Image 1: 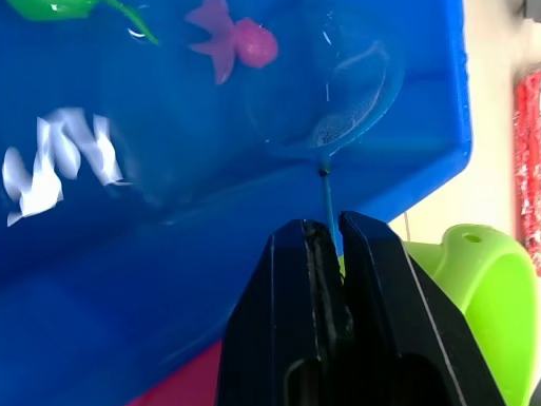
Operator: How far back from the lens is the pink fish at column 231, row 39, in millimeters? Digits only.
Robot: 162
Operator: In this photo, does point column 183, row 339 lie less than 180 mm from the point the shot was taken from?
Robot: yes
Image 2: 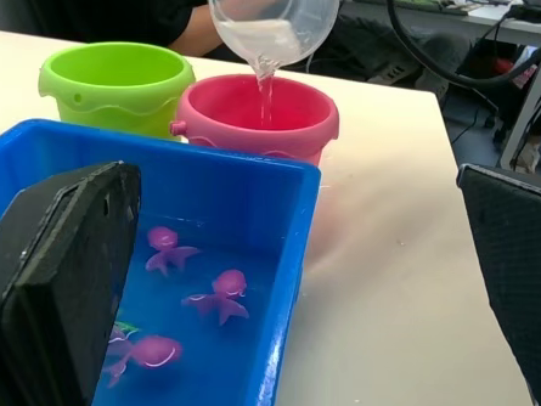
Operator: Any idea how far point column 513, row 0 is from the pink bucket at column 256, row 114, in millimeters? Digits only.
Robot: 1077
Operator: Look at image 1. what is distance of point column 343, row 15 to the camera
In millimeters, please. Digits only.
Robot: 179
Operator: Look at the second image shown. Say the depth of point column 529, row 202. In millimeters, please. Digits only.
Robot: 74
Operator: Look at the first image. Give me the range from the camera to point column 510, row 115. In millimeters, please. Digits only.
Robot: 402
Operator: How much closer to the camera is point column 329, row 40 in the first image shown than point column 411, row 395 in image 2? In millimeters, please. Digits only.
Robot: 70
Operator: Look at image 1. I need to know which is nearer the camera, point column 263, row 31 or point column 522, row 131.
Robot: point column 263, row 31
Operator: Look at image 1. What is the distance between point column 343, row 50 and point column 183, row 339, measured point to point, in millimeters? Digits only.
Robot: 143
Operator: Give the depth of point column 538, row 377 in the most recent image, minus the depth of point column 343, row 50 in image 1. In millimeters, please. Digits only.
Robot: -109
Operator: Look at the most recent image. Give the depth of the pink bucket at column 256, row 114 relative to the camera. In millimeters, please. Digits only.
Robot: 381
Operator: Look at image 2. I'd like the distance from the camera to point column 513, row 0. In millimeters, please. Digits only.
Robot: 1158
